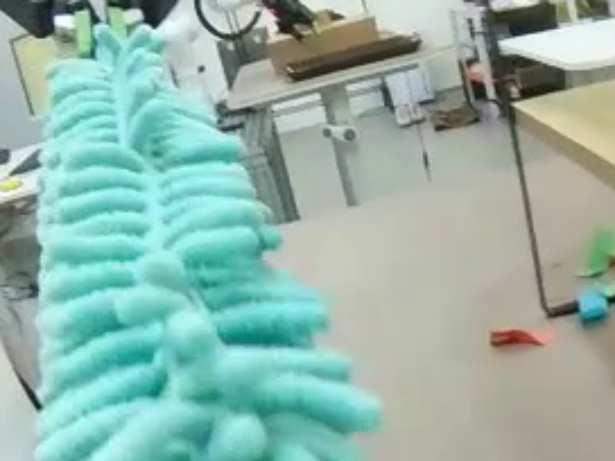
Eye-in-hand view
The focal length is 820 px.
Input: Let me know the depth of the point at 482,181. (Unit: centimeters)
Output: Around 94.3 centimeters.
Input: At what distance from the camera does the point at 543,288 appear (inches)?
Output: Around 22.9 inches.
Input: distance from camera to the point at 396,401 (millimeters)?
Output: Around 530 millimeters.
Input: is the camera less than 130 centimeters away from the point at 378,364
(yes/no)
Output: Yes.
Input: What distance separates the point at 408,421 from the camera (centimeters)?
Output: Around 50.4 centimeters.
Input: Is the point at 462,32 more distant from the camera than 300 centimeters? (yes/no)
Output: Yes.
